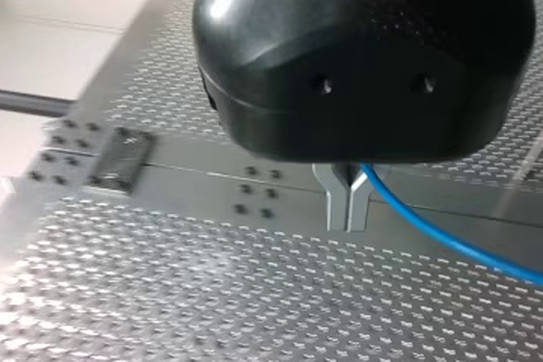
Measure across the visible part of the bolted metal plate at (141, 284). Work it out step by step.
Physical size ≈ 51.8 cm
Edges: (10, 279), (521, 283)
Apparent size = √((521 − 10)² + (283 − 279)²) = 511 px
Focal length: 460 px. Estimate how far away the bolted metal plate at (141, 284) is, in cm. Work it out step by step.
Depth = focal length × physical size / apparent size = 460 × 51.8 / 511 = 46.6 cm
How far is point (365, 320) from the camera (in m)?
0.447
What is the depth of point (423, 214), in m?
0.534
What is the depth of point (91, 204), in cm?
51.5
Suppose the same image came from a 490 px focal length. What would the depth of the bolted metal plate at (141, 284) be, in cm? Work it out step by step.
Depth = focal length × physical size / apparent size = 490 × 51.8 / 511 = 49.7 cm
